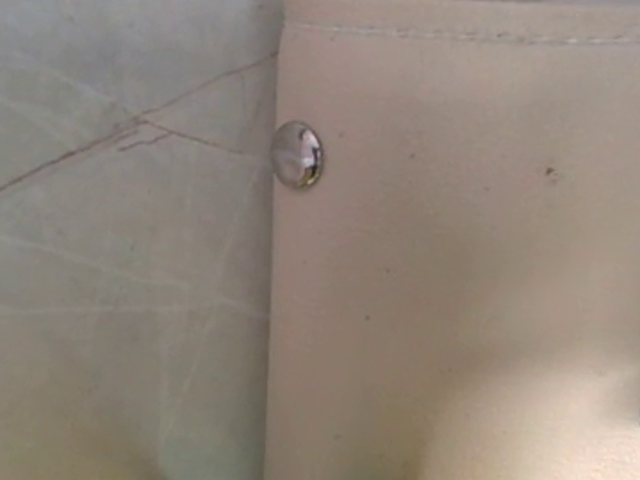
I want to know how far the spot at pixel x=467, y=418 is from the spot at pixel x=405, y=302. Answer in mm. A rough figure will do. Just the number. Answer: 20
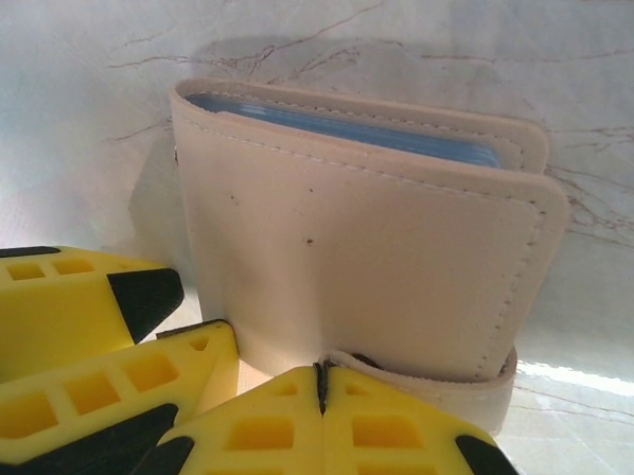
I want to know how far the spot at pixel x=412, y=313 is from the spot at pixel x=492, y=281. Answer in mm. A rough figure will do. Just the number. Answer: 15
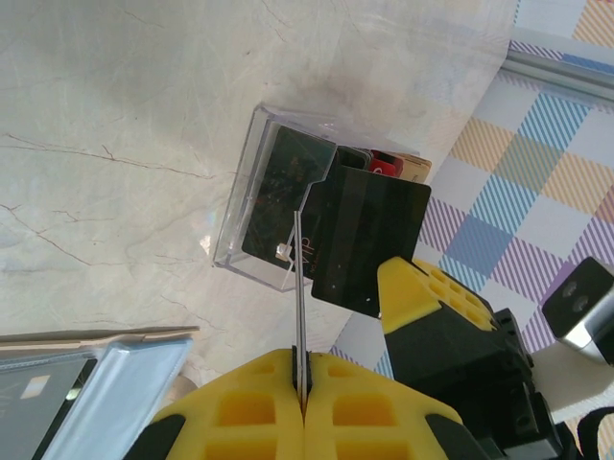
I want to know how far the spot at pixel x=79, y=156 is from the spot at pixel x=68, y=218. Answer in mm. A rough figure will do. Just the number. Answer: 27
